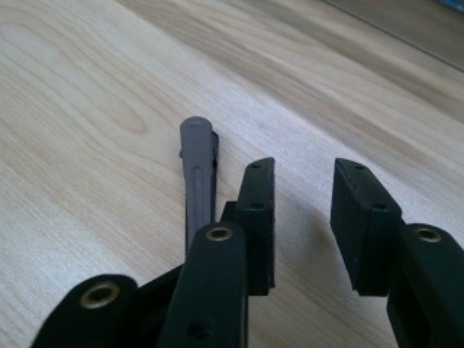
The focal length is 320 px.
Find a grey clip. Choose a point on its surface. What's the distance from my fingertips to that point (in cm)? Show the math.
Where the fingertips would meet: at (302, 192), depth ~ 11.2 cm
Grey clip: at (199, 177), depth ~ 11.6 cm
Forward = object depth - fingertip depth = 11.6 - 11.2 = 0.4 cm
Right of the fingertips ~ -3.8 cm
Down from the fingertips ~ -0.5 cm
Distance = sqrt(forward**2 + right**2 + down**2) = sqrt(0.4**2 + (-3.8)**2 + (-0.5)**2) = 3.9 cm
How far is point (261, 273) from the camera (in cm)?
7.5
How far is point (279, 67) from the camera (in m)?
0.148
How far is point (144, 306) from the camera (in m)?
0.061
